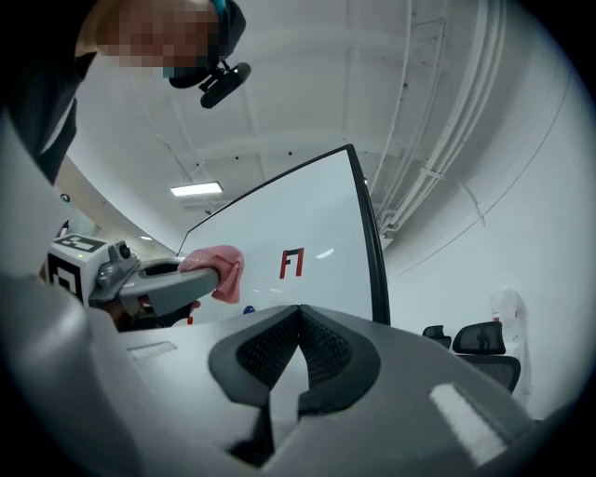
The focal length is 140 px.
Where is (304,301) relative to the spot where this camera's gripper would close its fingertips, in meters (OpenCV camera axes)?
(0.017, 0.048, 0.105)

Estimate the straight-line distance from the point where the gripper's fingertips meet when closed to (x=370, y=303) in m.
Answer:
0.119

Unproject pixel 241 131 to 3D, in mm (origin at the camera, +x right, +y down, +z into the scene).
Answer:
(-959, -1775, 1933)

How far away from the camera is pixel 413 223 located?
2.201m

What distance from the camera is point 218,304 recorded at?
0.318m

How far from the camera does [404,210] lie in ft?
5.794

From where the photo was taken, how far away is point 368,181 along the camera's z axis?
2.364m

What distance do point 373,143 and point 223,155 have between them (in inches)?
104.83

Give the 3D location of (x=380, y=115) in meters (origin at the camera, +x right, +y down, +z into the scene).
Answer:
(1.135, -1.698, 1.428)

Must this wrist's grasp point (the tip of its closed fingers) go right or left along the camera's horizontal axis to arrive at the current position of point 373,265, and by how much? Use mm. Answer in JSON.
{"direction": "right", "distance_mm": 111}

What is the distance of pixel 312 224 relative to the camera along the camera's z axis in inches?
10.95

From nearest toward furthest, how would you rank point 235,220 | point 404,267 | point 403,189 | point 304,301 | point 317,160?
point 304,301
point 317,160
point 235,220
point 403,189
point 404,267

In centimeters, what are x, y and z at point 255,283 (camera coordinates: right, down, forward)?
(-9.2, 9.8, 28.4)

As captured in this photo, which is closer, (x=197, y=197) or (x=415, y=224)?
(x=415, y=224)

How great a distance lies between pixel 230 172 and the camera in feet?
8.713

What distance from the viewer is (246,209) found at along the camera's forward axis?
1.564ft

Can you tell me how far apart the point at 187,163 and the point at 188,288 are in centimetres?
366.6

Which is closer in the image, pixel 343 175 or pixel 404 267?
pixel 343 175

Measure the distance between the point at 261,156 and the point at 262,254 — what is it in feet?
8.405

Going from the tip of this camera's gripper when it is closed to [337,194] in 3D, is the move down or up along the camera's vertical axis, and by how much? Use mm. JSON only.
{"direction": "up", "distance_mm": 143}

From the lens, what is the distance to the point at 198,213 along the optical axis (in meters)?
3.812

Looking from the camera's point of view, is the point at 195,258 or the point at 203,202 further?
the point at 203,202

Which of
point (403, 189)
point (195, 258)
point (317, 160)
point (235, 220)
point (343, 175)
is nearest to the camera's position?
point (195, 258)

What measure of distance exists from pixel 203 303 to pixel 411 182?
104.85 inches

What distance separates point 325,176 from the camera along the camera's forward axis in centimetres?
32.9

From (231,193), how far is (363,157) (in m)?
2.938

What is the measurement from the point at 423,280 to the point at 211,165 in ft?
14.631
